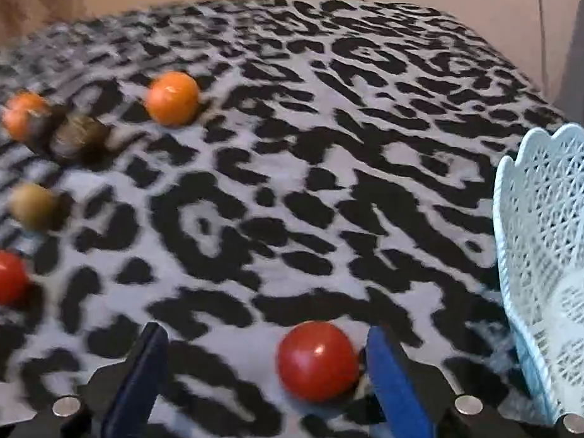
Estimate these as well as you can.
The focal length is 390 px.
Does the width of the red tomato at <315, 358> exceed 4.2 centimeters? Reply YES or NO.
NO
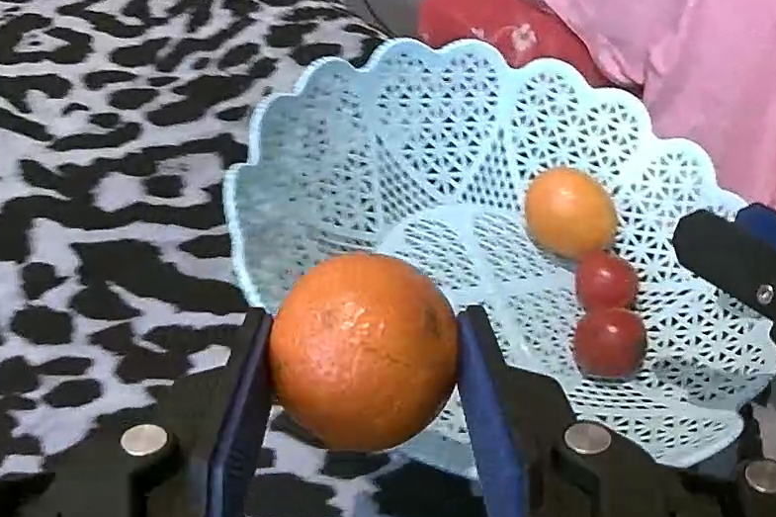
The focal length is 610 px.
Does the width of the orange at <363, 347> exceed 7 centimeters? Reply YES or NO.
NO
